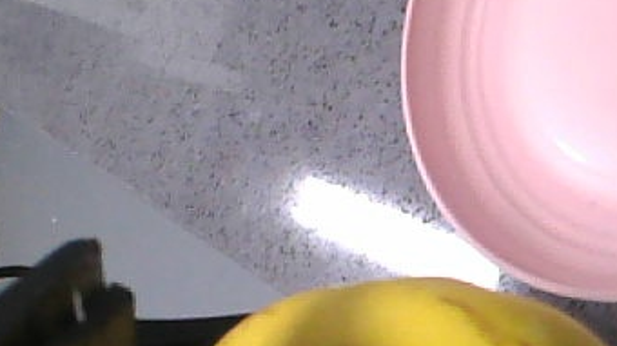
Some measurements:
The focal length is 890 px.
**Question:** The plate @ x=572, y=48 - right of the hand or not?
A: No B: Yes
**Answer:** B

**Question:** How much approach distance remains between the fingertips and the plate @ x=572, y=48?
A: 11cm B: 20cm C: 6cm
**Answer:** B

